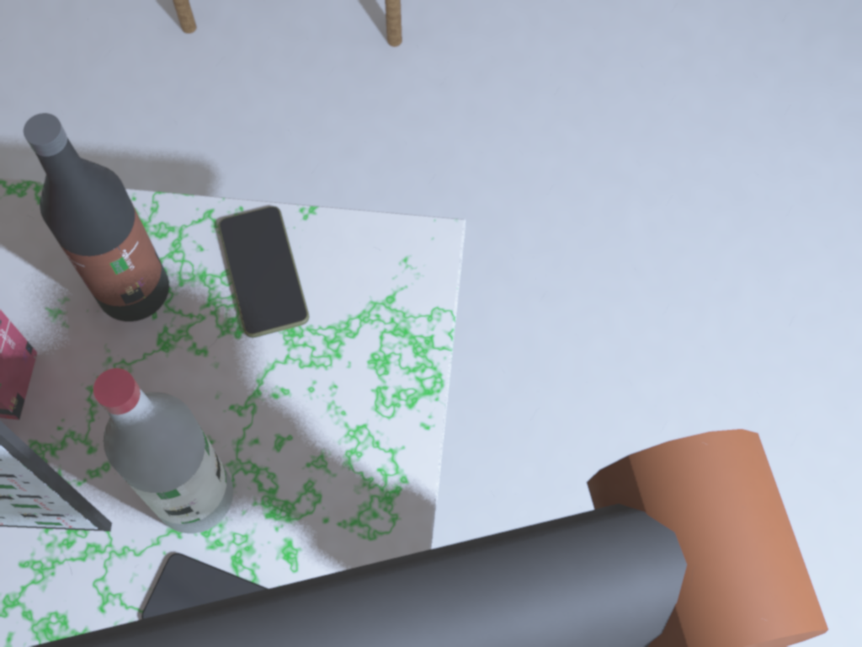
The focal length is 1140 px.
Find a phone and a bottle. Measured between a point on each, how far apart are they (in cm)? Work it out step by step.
Phone: pixel (263, 271), depth: about 118.8 cm
Bottle: pixel (162, 454), depth: about 90.2 cm
Difference in the image plane: about 16.1 cm
Depth difference = 118.8 - 90.2 = 28.6 cm
Straight-line distance = sqrt(difference in the image plane^2 + depth difference^2) = sqrt(16.1^2 + 28.6^2) = 32.8 cm
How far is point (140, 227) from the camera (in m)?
1.070
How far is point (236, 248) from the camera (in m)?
1.198
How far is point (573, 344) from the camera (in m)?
1.859
